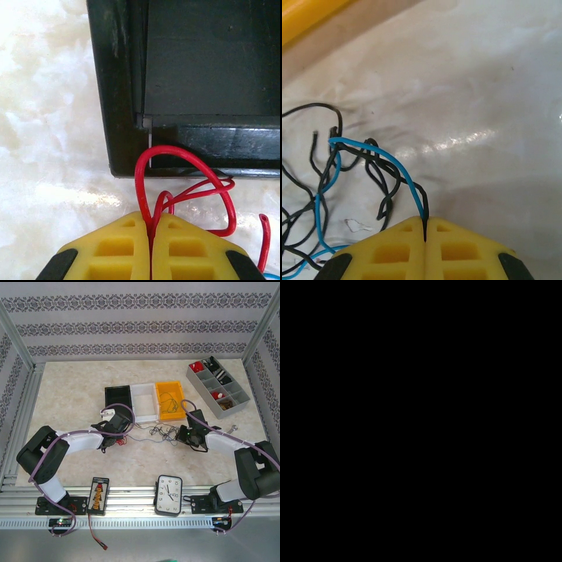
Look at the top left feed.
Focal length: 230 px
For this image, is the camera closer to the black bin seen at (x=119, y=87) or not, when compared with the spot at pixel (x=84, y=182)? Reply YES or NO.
YES
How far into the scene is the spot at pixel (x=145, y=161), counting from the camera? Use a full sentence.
Along the camera's viewing axis, the spot at pixel (x=145, y=161) is 7.6 centimeters out.
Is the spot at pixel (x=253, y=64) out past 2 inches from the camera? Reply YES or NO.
YES
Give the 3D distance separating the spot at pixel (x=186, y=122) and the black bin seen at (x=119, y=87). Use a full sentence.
A straight line from the spot at pixel (x=186, y=122) to the black bin seen at (x=119, y=87) would be 2.6 centimeters long.
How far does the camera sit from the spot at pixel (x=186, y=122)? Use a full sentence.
In this image, the depth of the spot at pixel (x=186, y=122) is roughly 7.7 centimeters.
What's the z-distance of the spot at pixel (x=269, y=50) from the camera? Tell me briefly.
The depth of the spot at pixel (x=269, y=50) is 12.8 centimeters.
